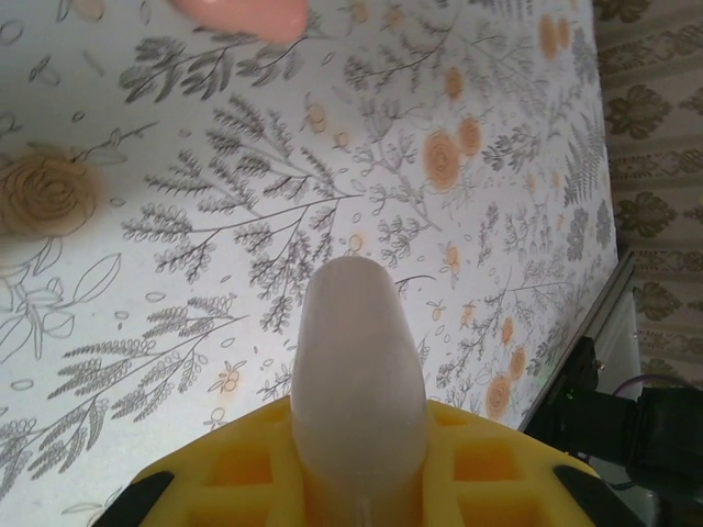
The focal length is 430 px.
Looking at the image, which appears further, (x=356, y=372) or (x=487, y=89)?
(x=487, y=89)

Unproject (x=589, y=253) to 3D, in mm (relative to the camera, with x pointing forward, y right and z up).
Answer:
(496, 273, 13)

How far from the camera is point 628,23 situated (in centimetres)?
50.7

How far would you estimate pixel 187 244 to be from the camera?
169 millimetres

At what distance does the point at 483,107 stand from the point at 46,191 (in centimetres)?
28.6

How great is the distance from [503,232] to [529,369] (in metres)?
0.139

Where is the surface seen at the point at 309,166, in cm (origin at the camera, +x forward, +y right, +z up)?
(21.0, -2.3, 4.8)

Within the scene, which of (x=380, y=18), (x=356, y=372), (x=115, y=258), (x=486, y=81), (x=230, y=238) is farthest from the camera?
(x=486, y=81)

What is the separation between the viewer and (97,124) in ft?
0.478

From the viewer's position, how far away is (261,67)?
189 millimetres

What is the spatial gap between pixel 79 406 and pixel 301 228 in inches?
4.49

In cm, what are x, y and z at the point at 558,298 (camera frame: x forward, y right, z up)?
(43.8, 20.9, -3.5)

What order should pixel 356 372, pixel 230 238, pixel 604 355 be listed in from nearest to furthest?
pixel 356 372
pixel 230 238
pixel 604 355

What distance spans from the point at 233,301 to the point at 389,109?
0.471 ft

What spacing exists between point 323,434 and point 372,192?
0.191 m

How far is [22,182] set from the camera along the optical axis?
13.2cm

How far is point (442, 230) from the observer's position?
290mm

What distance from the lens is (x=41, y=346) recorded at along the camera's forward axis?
0.137 meters

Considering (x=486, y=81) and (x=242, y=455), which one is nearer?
(x=242, y=455)

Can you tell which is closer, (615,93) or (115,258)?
(115,258)

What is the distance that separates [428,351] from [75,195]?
0.715ft

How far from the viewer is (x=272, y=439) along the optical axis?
0.070m

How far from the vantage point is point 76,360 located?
14.4 centimetres
